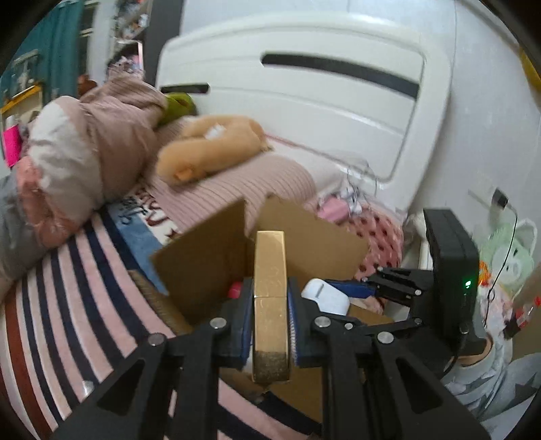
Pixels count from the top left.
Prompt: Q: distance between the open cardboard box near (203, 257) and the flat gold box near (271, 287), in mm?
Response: 145 mm.

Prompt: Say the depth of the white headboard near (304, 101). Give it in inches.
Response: 22.1 in.

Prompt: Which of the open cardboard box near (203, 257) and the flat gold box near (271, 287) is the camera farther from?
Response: The open cardboard box.

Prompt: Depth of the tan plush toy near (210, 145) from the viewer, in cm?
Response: 44.8 cm.

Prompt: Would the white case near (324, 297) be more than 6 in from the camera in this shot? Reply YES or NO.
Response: YES.

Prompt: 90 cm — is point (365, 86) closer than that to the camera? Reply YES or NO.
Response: YES.

